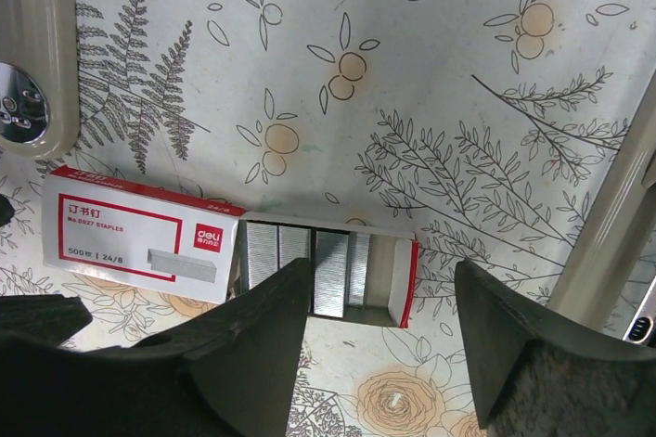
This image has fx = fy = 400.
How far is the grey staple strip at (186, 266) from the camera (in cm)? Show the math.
Actual size ≈ 2.6 cm
Opposite edges: (148, 258), (216, 273)
Size in pixels = √((216 - 148)² + (273 - 258)²) = 70 px
Depth = focal length · actual size / size in pixels = 400 · 2.6 / 70 = 14.9 cm
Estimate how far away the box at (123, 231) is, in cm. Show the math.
Actual size ≈ 6.8 cm
Opposite edges: (43, 212), (232, 257)
Size in pixels = √((232 - 43)² + (257 - 212)²) = 194 px
Depth = focal length · actual size / size in pixels = 400 · 6.8 / 194 = 14.0 cm
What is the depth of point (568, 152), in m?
0.137
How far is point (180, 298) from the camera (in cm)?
17.7
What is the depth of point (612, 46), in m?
0.125
